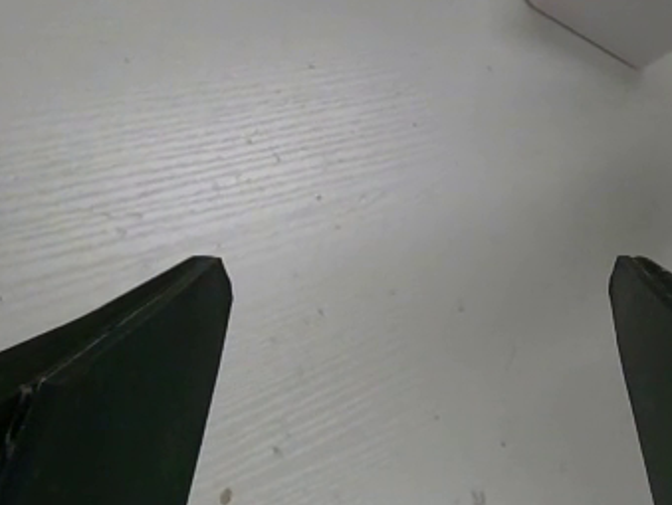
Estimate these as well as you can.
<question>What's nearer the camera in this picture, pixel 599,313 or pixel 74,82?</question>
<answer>Pixel 74,82.</answer>
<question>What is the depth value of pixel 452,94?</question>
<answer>38.8 centimeters.</answer>
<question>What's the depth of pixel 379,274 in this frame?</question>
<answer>34.9 centimeters.</answer>
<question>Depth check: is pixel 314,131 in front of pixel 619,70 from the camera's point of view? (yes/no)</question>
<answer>Yes.</answer>
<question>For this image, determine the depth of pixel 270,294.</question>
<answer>32.9 centimeters.</answer>
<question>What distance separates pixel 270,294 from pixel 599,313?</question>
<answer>17.2 centimeters.</answer>
